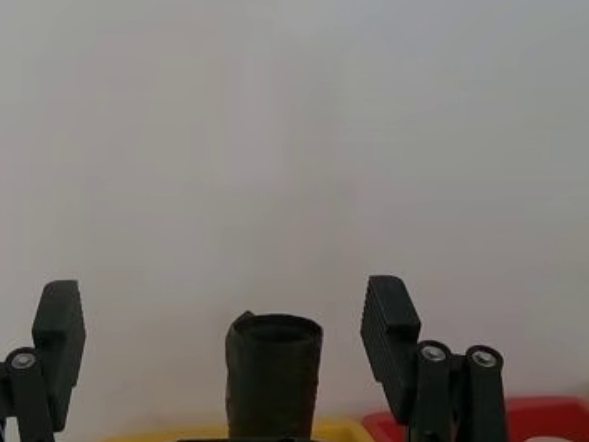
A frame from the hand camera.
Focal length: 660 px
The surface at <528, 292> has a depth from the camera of 51.4 cm.
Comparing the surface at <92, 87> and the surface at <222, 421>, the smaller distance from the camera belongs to the surface at <92, 87>.
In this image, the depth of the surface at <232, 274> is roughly 44.4 cm.
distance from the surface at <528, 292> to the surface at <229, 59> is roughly 28.2 cm
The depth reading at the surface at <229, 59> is 41.3 cm.
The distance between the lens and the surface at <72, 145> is 39.5 cm.
